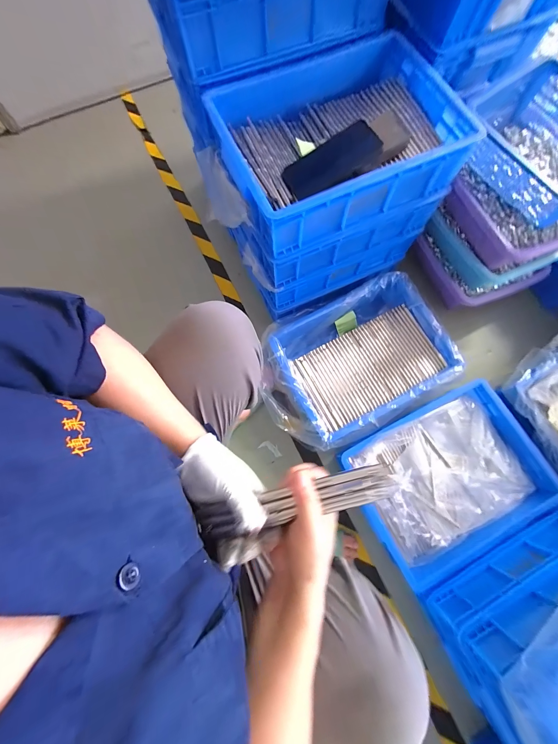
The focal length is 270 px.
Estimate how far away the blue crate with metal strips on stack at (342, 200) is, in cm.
52.4
